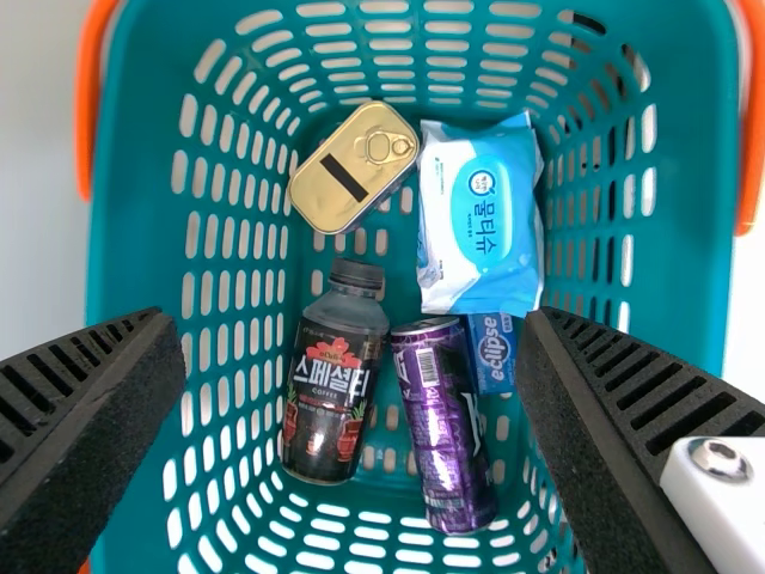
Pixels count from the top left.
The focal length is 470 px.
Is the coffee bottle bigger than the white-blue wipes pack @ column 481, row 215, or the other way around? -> The coffee bottle
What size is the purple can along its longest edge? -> 6.1 in
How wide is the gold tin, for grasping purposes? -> 2.3 in
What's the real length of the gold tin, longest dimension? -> 4.0 in
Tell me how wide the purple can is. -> 2.0 in
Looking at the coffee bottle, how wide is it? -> 2.4 in
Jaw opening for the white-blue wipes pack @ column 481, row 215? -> 3.3 in
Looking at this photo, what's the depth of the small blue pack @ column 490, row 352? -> 14.1 in
